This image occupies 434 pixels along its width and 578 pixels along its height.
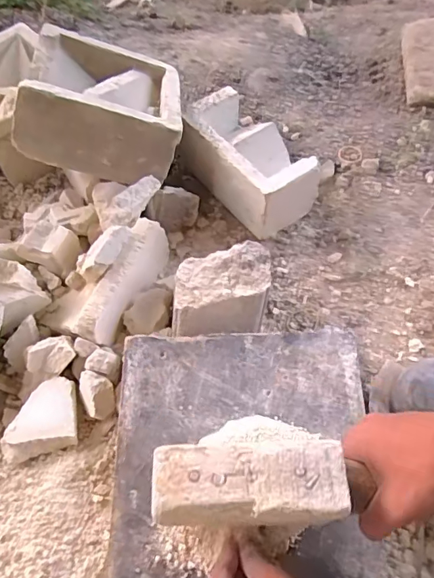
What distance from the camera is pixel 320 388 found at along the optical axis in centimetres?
48.1

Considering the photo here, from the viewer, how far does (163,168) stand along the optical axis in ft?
2.12

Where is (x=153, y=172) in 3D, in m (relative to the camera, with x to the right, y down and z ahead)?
(-0.086, -0.158, 0.648)

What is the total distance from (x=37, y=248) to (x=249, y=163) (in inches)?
11.50

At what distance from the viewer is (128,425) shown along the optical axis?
0.47 meters

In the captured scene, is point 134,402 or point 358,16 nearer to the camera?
point 134,402

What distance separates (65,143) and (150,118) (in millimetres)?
110

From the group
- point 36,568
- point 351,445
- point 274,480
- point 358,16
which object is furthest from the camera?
point 358,16

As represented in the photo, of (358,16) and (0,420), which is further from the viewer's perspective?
(358,16)

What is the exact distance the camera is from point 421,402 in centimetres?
48.2

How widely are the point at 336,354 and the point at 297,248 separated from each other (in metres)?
0.21

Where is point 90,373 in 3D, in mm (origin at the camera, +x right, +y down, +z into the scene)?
(-137, 92, 519)

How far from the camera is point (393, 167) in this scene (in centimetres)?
72.5

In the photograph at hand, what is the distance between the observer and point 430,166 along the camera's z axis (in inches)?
28.48

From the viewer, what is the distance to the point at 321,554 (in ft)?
1.38

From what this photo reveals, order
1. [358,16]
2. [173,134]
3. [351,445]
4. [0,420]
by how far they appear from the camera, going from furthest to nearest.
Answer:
[358,16] → [173,134] → [0,420] → [351,445]

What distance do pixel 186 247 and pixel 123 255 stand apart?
5.41 inches

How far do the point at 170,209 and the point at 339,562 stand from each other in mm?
448

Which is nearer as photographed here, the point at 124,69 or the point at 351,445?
the point at 351,445

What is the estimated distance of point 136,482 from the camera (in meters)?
0.45

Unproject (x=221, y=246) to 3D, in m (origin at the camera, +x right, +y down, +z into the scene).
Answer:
(0.007, -0.061, 0.682)

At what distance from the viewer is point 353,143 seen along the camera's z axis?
74.7cm

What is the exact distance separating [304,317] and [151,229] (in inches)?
8.80
